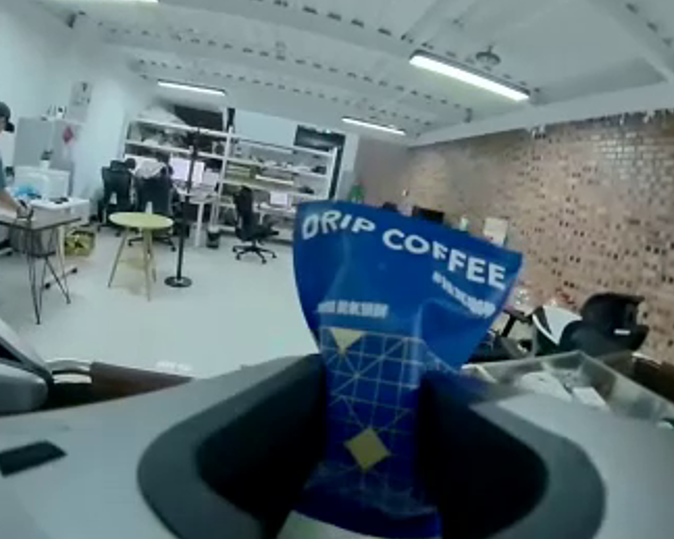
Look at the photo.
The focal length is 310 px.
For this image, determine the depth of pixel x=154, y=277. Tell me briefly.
3.12 m.
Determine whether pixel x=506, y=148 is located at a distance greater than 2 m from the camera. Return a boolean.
true
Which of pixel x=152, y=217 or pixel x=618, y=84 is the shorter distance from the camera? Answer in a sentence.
Pixel x=618, y=84 sits closer.
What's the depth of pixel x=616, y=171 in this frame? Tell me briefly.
Close to 1.81 m.
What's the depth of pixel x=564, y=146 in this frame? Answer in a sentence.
It's 2.30 m away.
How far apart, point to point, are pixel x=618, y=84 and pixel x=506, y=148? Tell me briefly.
About 1.49 m.
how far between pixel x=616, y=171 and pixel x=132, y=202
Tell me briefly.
About 5.66 m apart.
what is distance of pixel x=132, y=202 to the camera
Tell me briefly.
Estimated at 4.07 m.
